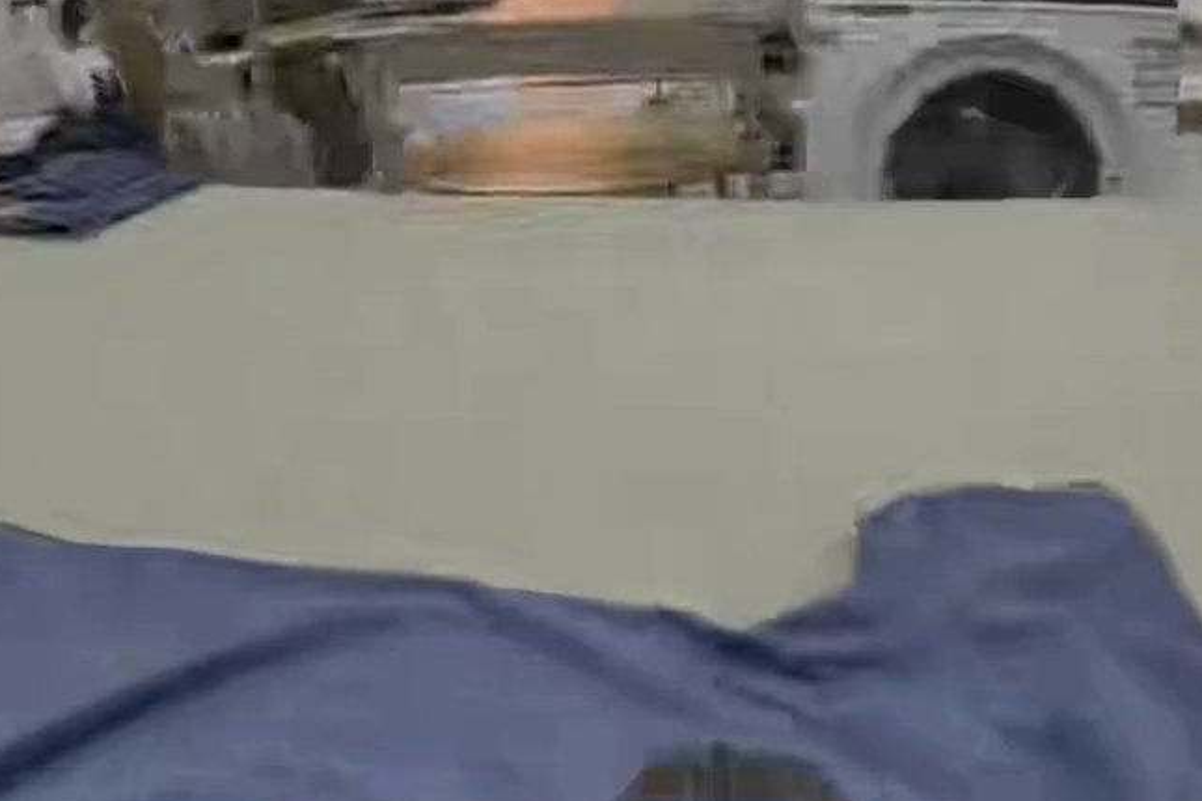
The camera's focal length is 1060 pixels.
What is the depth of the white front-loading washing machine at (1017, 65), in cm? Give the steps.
Physical size ≈ 58.5 cm
Edges: (804, 65), (1178, 65)
Apparent size = 1178 − 804 = 374 px
Depth = focal length × physical size ÷ apparent size = 1060 × 58.5 ÷ 374 = 165.8 cm
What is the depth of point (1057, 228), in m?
1.055
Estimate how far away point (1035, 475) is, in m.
0.579
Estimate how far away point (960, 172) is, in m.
1.662
